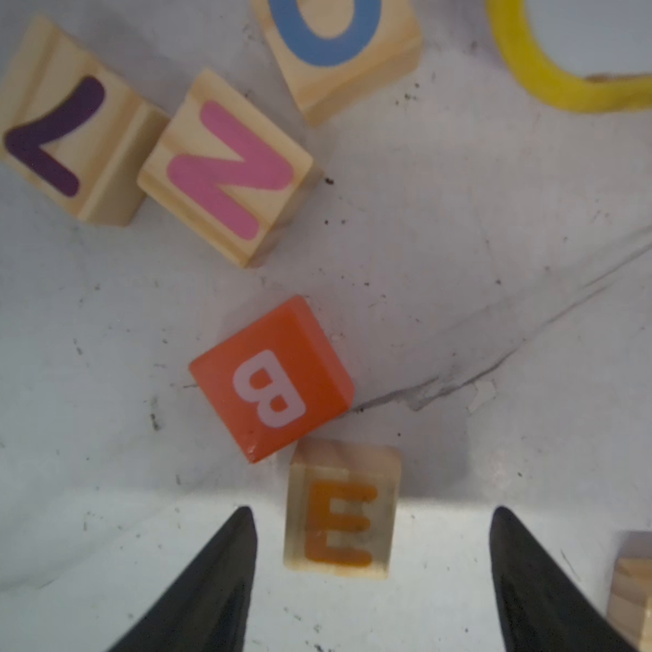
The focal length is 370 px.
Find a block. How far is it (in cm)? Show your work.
Location: (68, 127)
Edges: (32, 183), (116, 75)
Size in the image = √((116 - 32)² + (183 - 75)²) = 137 px
Real size ≈ 3.0 cm
Distance from the camera = focal length · real size / size in the image = 370 · 3.0 / 137 = 8.1 cm
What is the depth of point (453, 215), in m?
0.097
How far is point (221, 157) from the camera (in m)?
0.081
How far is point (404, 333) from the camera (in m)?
0.103
